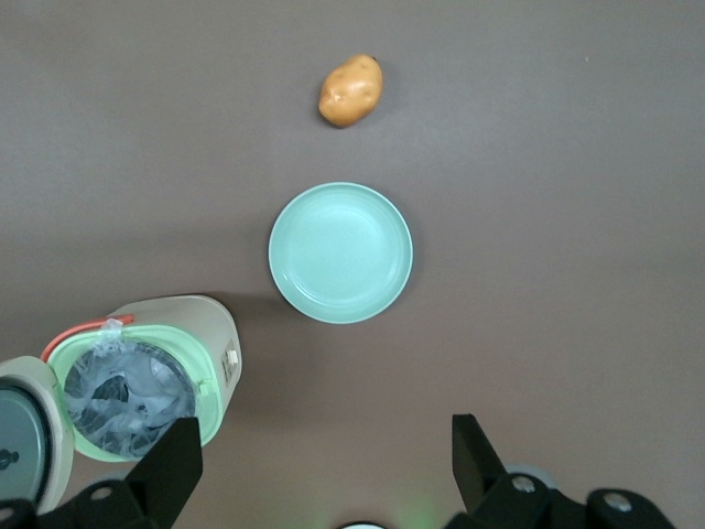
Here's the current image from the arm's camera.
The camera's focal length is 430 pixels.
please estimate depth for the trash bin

Close to 459mm.

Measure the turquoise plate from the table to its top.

It stands 18mm high.

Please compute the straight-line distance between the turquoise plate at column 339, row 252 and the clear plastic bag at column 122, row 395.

About 318mm.

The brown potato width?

About 91mm, judging by the image.

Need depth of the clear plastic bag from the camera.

That's 461mm.

